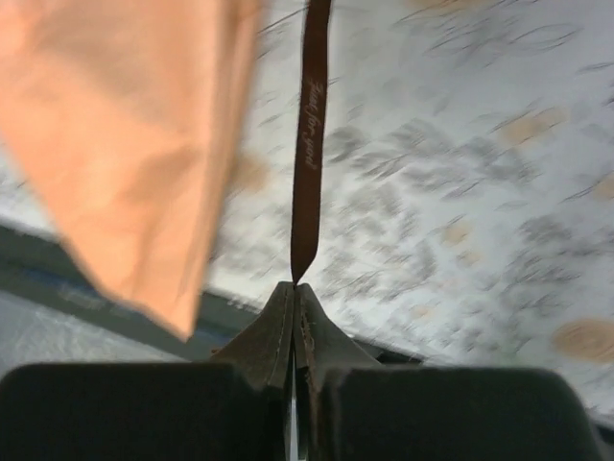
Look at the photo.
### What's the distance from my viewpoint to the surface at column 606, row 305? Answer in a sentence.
The z-distance from the camera to the surface at column 606, row 305 is 22.1 centimetres.

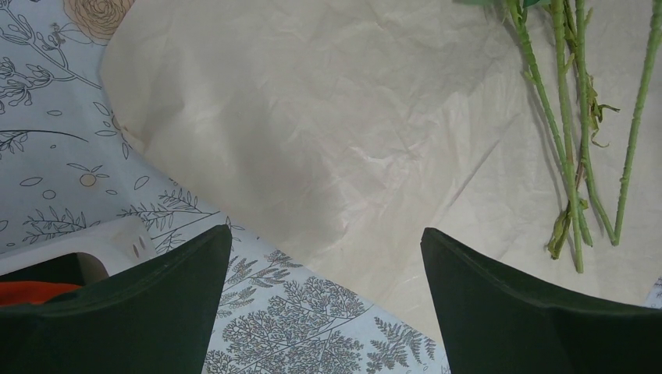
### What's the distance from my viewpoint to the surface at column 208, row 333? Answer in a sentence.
The z-distance from the camera to the surface at column 208, row 333 is 12.4 centimetres.

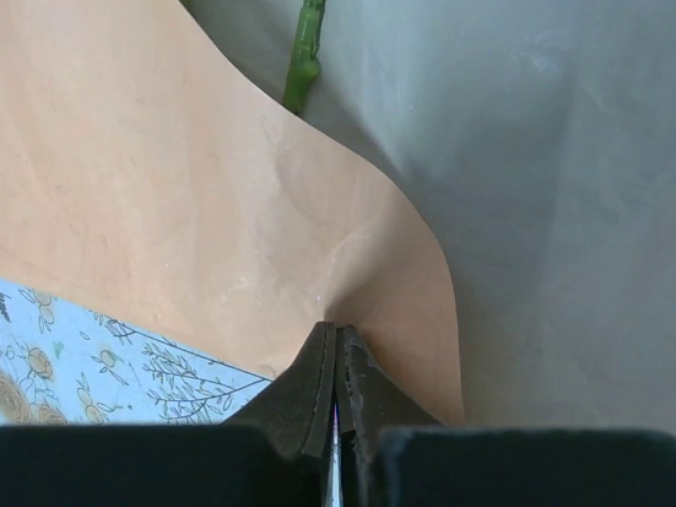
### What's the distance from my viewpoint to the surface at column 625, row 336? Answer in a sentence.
The z-distance from the camera to the surface at column 625, row 336 is 11.4 centimetres.

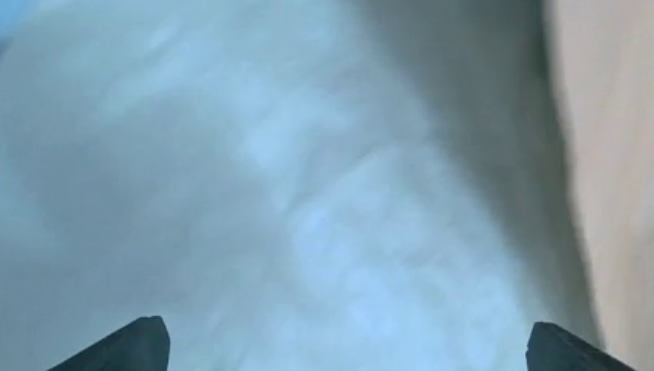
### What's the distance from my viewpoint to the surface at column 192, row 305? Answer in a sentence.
The z-distance from the camera to the surface at column 192, row 305 is 21.1 centimetres.

